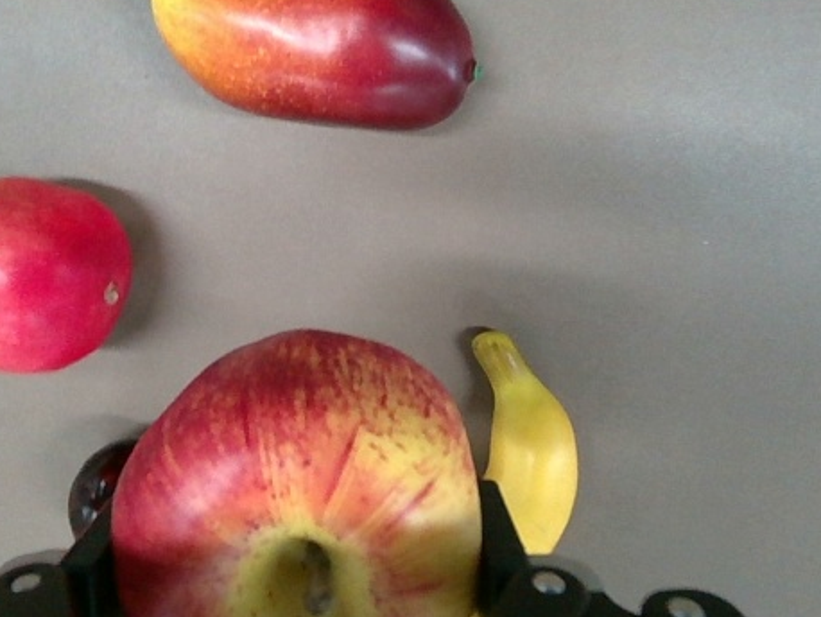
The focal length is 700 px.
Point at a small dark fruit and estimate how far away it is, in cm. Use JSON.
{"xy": [97, 479], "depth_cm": 28.5}
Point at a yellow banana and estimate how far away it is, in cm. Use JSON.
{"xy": [527, 449], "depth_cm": 29.5}
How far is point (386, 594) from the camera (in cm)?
11.6
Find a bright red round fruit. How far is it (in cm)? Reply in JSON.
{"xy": [17, 275], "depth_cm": 24.2}
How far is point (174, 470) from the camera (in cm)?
11.8
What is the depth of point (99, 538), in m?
0.128
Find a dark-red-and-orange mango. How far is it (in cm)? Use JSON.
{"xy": [312, 33], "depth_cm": 23.3}
